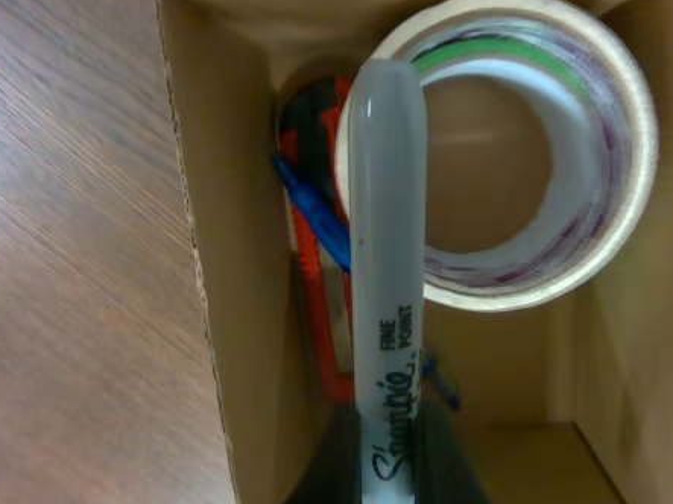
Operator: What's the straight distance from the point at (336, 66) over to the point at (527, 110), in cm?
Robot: 8.4 centimetres
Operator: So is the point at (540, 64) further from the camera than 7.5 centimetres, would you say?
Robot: Yes
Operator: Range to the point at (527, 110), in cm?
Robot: 20.3 centimetres
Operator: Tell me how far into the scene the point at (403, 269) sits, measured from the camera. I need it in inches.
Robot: 3.0 inches
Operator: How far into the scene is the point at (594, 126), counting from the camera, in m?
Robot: 0.154 metres
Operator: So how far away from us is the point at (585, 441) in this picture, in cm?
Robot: 22.2 centimetres
